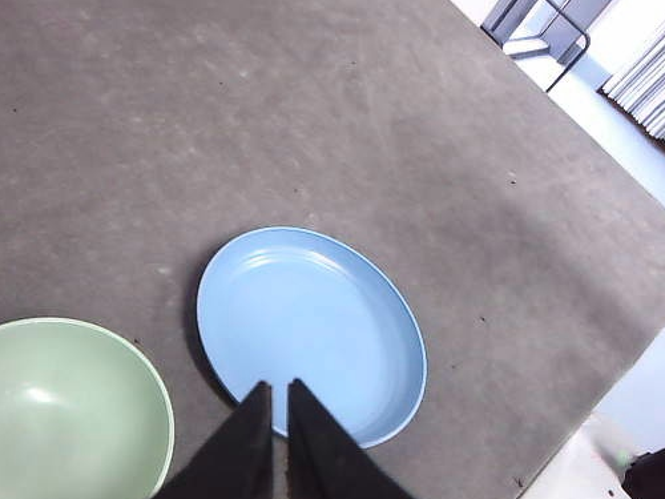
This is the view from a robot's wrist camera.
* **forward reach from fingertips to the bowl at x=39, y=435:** 204 mm.
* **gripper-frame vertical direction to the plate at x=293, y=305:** Down.
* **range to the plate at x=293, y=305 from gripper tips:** 384 mm.
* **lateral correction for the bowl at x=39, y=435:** Left.
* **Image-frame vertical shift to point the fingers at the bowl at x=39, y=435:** Down.
